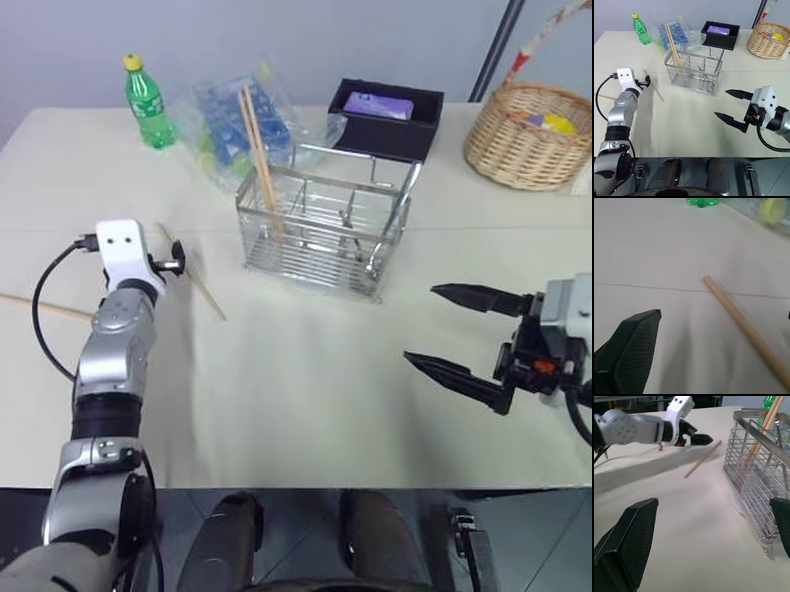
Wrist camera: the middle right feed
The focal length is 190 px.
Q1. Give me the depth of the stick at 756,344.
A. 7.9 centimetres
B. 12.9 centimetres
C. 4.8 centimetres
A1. B

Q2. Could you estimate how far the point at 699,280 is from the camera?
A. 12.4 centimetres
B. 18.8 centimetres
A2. B

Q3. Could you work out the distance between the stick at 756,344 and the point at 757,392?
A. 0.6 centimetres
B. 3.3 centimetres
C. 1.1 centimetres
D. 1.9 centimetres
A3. B

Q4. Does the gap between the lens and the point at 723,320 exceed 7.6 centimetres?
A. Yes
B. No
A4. A

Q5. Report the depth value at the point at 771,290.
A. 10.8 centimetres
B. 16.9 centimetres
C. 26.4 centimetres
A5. B

